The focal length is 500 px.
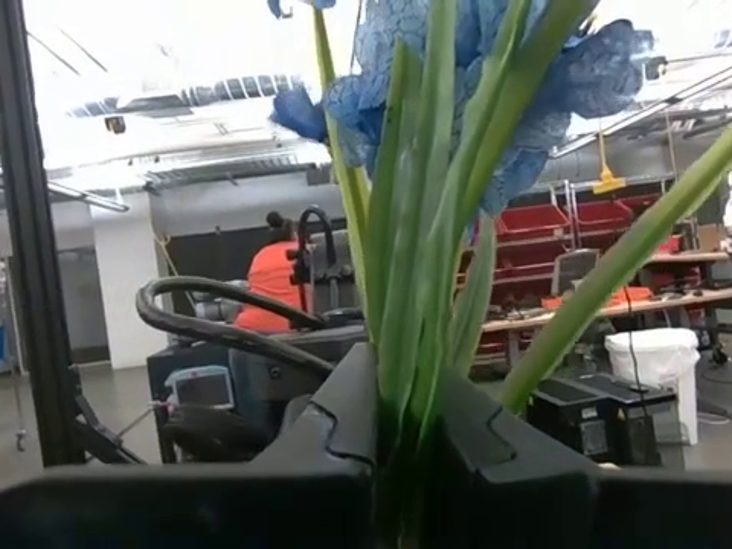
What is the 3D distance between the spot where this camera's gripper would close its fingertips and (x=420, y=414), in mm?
29

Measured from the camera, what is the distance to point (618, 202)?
452.5 centimetres

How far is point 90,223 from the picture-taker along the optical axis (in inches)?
186.65

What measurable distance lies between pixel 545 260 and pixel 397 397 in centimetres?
432.3

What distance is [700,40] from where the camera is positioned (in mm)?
4009

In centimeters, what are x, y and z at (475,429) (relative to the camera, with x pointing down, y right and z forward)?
(2.1, 1.5, 6.8)

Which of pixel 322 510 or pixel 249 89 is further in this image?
pixel 249 89

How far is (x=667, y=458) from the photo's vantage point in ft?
7.073

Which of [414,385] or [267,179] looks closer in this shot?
[414,385]

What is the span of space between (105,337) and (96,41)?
2.749 m

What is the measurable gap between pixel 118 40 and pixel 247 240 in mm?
1917

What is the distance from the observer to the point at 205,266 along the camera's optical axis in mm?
4532

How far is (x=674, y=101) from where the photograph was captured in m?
4.718

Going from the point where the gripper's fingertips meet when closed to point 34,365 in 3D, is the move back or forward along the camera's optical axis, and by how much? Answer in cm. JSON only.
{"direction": "forward", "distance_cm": 42.5}

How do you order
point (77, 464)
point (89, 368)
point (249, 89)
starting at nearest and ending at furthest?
point (77, 464) → point (249, 89) → point (89, 368)

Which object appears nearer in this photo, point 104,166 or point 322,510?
point 322,510

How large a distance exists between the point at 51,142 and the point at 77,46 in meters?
1.133

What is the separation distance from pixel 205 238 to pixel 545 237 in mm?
3056

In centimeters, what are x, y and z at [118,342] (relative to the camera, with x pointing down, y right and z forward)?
(67.5, -246.9, 477.5)

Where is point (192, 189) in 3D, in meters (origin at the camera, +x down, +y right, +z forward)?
(-0.824, -1.692, 4.729)

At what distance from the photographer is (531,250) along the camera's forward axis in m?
4.181

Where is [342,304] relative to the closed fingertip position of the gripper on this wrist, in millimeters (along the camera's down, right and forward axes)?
(6, -27, 314)

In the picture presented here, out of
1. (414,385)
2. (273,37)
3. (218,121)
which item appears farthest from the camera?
(218,121)

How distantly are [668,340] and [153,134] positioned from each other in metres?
4.271

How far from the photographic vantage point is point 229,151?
461.9cm

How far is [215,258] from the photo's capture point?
455.1 centimetres

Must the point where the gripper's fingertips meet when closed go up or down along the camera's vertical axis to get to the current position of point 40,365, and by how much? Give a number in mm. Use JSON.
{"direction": "down", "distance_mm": 83}
